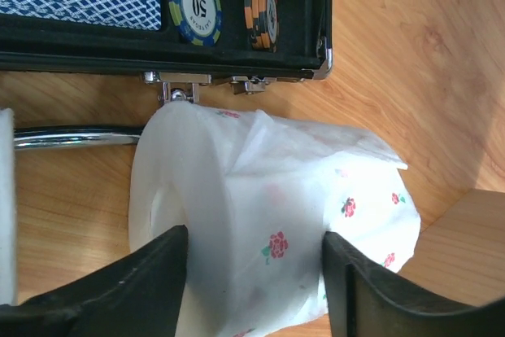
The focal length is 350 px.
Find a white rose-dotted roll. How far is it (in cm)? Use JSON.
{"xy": [276, 203], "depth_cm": 12.8}
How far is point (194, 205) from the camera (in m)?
0.131
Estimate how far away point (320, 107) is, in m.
0.272
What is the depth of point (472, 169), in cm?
44.5
